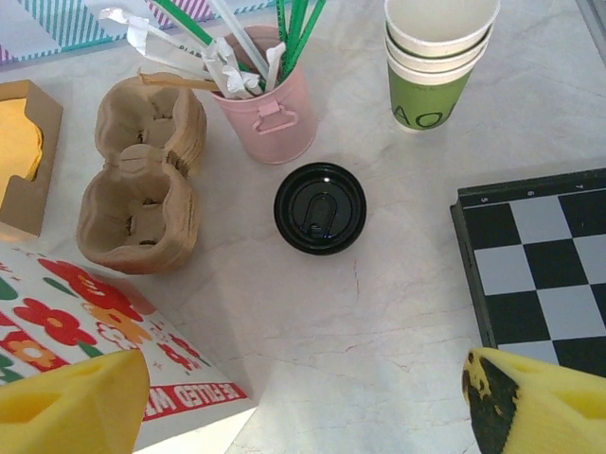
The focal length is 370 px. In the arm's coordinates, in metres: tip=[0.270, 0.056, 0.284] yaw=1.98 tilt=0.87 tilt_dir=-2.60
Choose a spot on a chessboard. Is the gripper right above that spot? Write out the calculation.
Chessboard: at (531, 235)
Going straight down, the gripper lands at: (351, 380)
Gap right in the image ~ 0.163 m
Gap up in the image ~ 0.112 m
Image right, in the arm's axes = (cos(yaw), sin(yaw)) = (cos(1.98), sin(1.98)) = (-0.398, 0.917)
Image up, in the arm's axes = (-sin(yaw), cos(yaw)) = (-0.917, -0.398)
Move = gap right * image right + gap up * image up = 0.163 * (-0.398, 0.917) + 0.112 * (-0.917, -0.398) = (-0.168, 0.105) m
Target = tip + move = (0.270, 0.056) + (-0.168, 0.105) = (0.102, 0.161) m
Distance to move = sqrt((-0.168)**2 + 0.105**2) = 0.198 m
Lined up (within 0.02 m)? 0.198 >= 0.02, so no
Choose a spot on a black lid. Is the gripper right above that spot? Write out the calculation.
Black lid: at (320, 200)
Going straight down, the gripper lands at: (351, 380)
Gap right in the image ~ -0.019 m
Gap up in the image ~ 0.169 m
Image right, in the arm's axes = (cos(yaw), sin(yaw)) = (cos(1.98), sin(1.98)) = (-0.398, 0.917)
Image up, in the arm's axes = (-sin(yaw), cos(yaw)) = (-0.917, -0.398)
Move = gap right * image right + gap up * image up = -0.019 * (-0.398, 0.917) + 0.169 * (-0.917, -0.398) = (-0.147, -0.085) m
Target = tip + move = (0.270, 0.056) + (-0.147, -0.085) = (0.123, -0.029) m
Distance to move = sqrt((-0.147)**2 + (-0.085)**2) = 0.170 m
Lined up (within 0.02 m)? 0.170 >= 0.02, so no
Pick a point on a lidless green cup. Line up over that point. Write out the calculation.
Lidless green cup: at (423, 96)
Going straight down, the gripper lands at: (351, 380)
Gap right in the image ~ 0.086 m
Gap up in the image ~ 0.243 m
Image right, in the arm's axes = (cos(yaw), sin(yaw)) = (cos(1.98), sin(1.98)) = (-0.398, 0.917)
Image up, in the arm's axes = (-sin(yaw), cos(yaw)) = (-0.917, -0.398)
Move = gap right * image right + gap up * image up = 0.086 * (-0.398, 0.917) + 0.243 * (-0.917, -0.398) = (-0.257, -0.018) m
Target = tip + move = (0.270, 0.056) + (-0.257, -0.018) = (0.013, 0.038) m
Distance to move = sqrt((-0.257)**2 + (-0.018)**2) = 0.258 m
Lined up already (within 0.02 m)? 0.258 >= 0.02, so no
